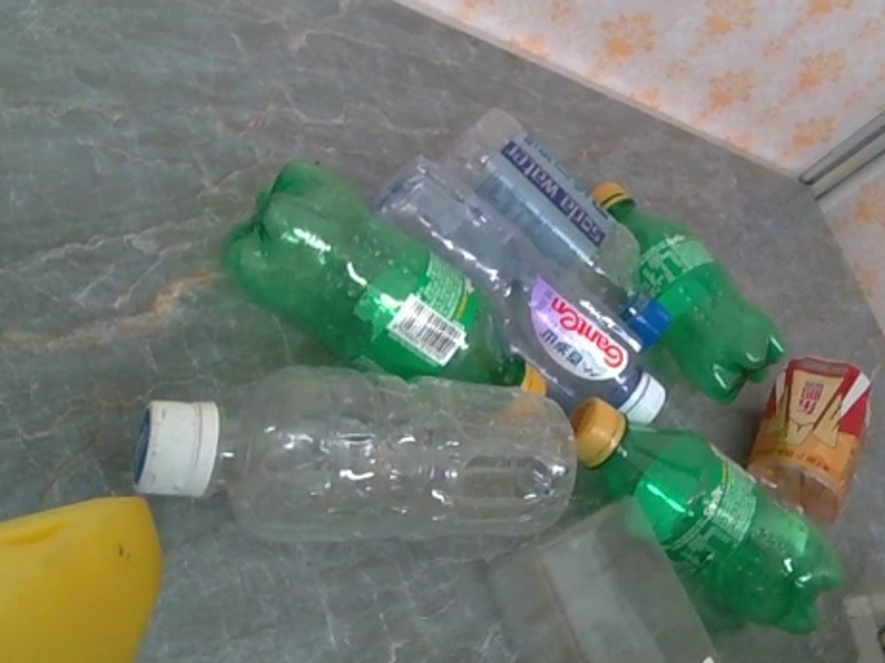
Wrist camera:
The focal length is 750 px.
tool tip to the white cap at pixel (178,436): 18.5 centimetres
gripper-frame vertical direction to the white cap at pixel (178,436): down
